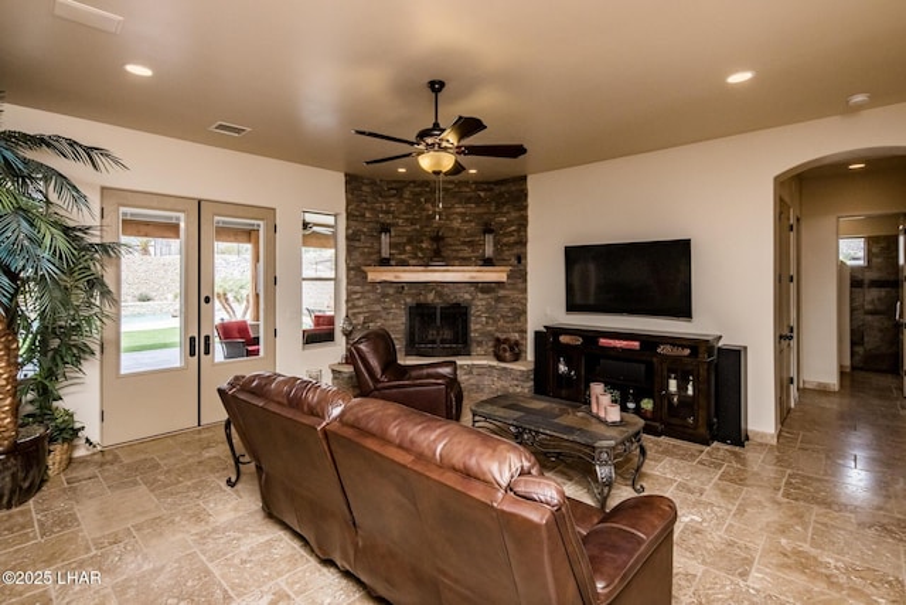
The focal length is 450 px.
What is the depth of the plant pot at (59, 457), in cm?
349.4
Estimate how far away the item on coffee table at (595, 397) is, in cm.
344.4
